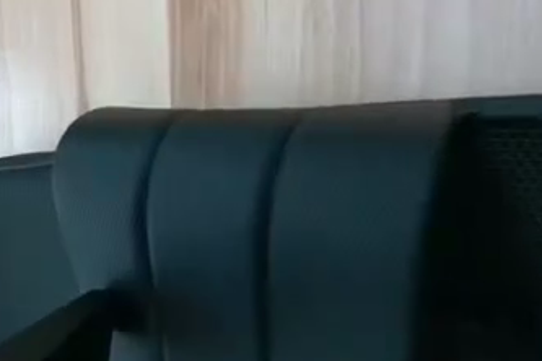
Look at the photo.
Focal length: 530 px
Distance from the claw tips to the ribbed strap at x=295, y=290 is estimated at 1.8 centimetres.
